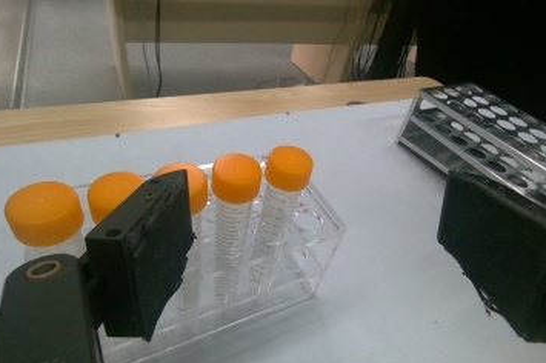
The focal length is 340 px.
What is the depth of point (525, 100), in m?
1.075
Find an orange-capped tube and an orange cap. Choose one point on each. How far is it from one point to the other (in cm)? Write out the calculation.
Orange-capped tube: pixel (114, 185), depth ≈ 12.0 cm
Orange cap: pixel (45, 216), depth ≈ 10.6 cm
Offset across the image ≈ 1.8 cm
Depth offset = 12.0 − 10.6 = 1.4 cm
Distance = √(offset across the image² + depth offset²) = √(1.8² + 1.4²) = 2.3 cm
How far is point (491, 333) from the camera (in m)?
0.240
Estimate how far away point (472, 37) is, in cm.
120.4
